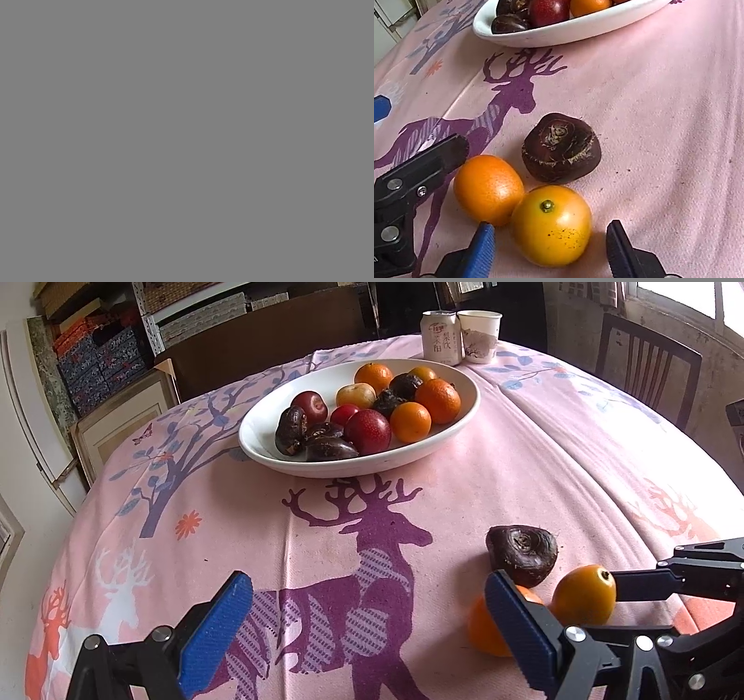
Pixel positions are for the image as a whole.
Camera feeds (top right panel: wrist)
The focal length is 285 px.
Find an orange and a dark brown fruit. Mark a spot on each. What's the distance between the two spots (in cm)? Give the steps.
Orange: pixel (489, 189), depth ≈ 14.0 cm
Dark brown fruit: pixel (561, 147), depth ≈ 14.4 cm
Gap across the image ≈ 4.2 cm
Depth gap = 14.4 − 14.0 = 0.4 cm
Straight-line distance = √(gap across the image² + depth gap²) = √(4.2² + 0.4²) = 4.2 cm
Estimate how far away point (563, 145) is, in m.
0.145
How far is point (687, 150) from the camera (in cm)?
13.5
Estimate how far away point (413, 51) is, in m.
0.438
